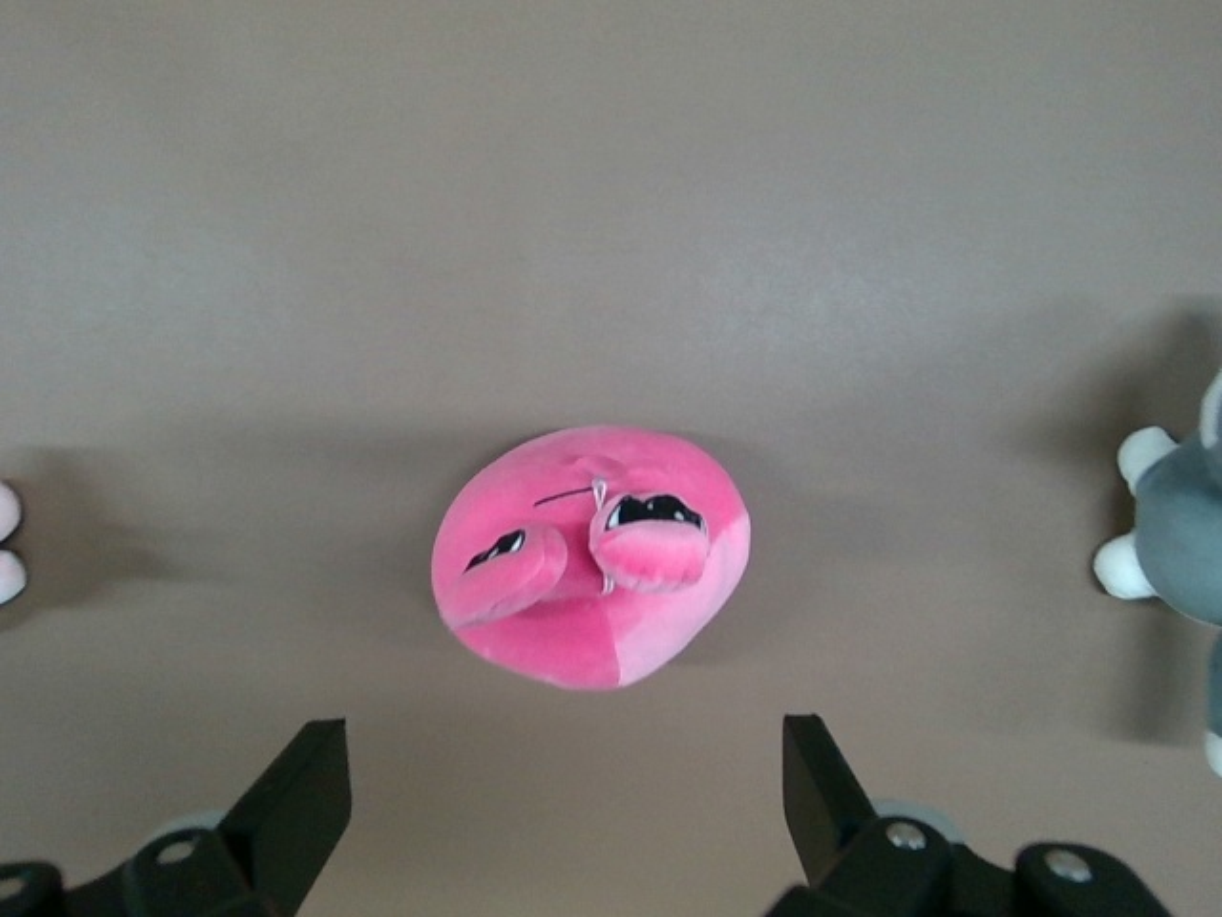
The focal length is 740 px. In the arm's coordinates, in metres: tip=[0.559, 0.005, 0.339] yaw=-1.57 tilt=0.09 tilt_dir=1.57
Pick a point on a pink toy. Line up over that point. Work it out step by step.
Pink toy: pixel (594, 560)
Going straight down, the gripper lands at: (622, 557)
Offset right in the image ~ -0.016 m
Offset up in the image ~ -0.010 m
Image right, in the arm's axes = (cos(yaw), sin(yaw)) = (cos(-1.57), sin(-1.57)) = (0.001, -1.000)
Image up, in the arm's axes = (-sin(yaw), cos(yaw)) = (1.000, 0.001)
Move = offset right * image right + offset up * image up = -0.016 * (0.001, -1.000) + (-0.010) * (1.000, 0.001) = (-0.010, 0.016) m
Target = tip + move = (0.559, 0.005) + (-0.010, 0.016) = (0.549, 0.021) m
Distance to move = sqrt((-0.010)**2 + 0.016**2) = 0.019 m
Lined up before moving (within 0.02 m)? 0.019 < 0.02, so yes
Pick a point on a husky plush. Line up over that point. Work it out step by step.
Husky plush: pixel (1182, 554)
Going straight down, the gripper lands at: (622, 557)
Offset right in the image ~ 0.311 m
Offset up in the image ~ -0.028 m
Image right, in the arm's axes = (cos(yaw), sin(yaw)) = (cos(-1.57), sin(-1.57)) = (0.001, -1.000)
Image up, in the arm's axes = (-sin(yaw), cos(yaw)) = (1.000, 0.001)
Move = offset right * image right + offset up * image up = 0.311 * (0.001, -1.000) + (-0.028) * (1.000, 0.001) = (-0.028, -0.311) m
Target = tip + move = (0.559, 0.005) + (-0.028, -0.311) = (0.531, -0.306) m
Distance to move = sqrt((-0.028)**2 + (-0.311)**2) = 0.312 m
Lined up before moving (within 0.02 m)? 0.312 >= 0.02, so no
